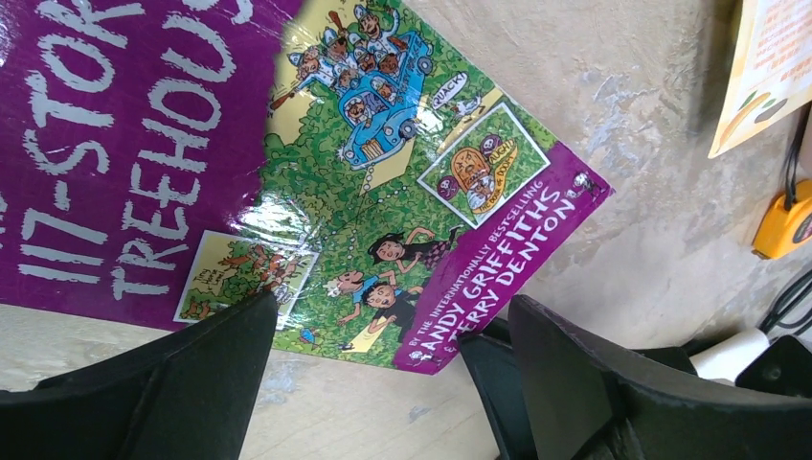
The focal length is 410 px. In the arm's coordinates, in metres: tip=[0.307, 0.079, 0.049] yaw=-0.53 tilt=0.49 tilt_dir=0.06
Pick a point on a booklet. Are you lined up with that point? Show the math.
Booklet: pixel (260, 148)
Spot straight below the gripper: (374, 272)
Offset right in the image ≈ -0.033 m
Offset up in the image ≈ 0.056 m
Image right, in the arm's axes = (cos(yaw), sin(yaw)) = (cos(-0.53), sin(-0.53)) = (0.863, -0.506)
Image up, in the arm's axes = (-sin(yaw), cos(yaw)) = (0.506, 0.863)
Move = offset right × image right + offset up × image up = -0.033 × (0.863, -0.506) + 0.056 × (0.506, 0.863) = (0.000, 0.065) m
New position = tip + move = (0.307, 0.079) + (0.000, 0.065) = (0.307, 0.144) m
Distance to move = √(0.000² + 0.065²) = 0.065 m
Lined up (within 0.02 m)? 0.065 ≥ 0.02, so no
